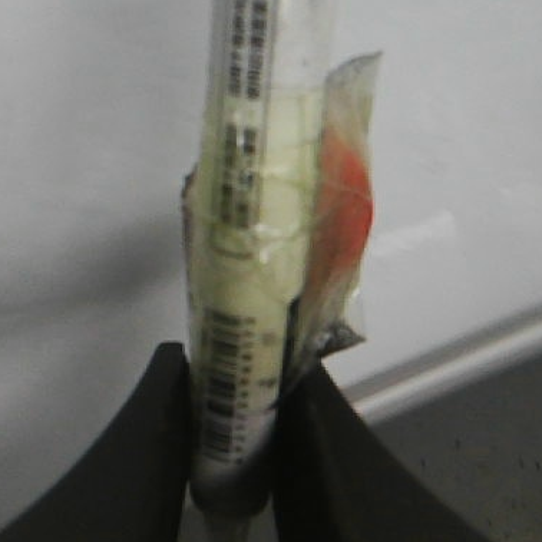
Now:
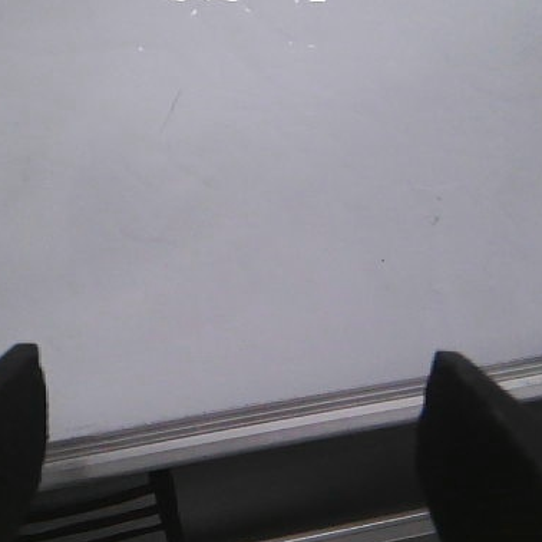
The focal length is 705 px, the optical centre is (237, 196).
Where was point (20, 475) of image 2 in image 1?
on the gripper
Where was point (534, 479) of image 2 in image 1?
on the gripper
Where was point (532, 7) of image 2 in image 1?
out of view
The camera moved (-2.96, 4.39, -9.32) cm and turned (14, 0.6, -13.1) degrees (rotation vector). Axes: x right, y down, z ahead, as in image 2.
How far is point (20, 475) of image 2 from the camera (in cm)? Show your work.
Same point in image 1: it moves with the camera, so can't triangulate
Depth by eye ≈ 10.0 cm
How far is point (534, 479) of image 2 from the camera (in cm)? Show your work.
Same point in image 1: it moves with the camera, so can't triangulate
Depth by eye ≈ 8.0 cm
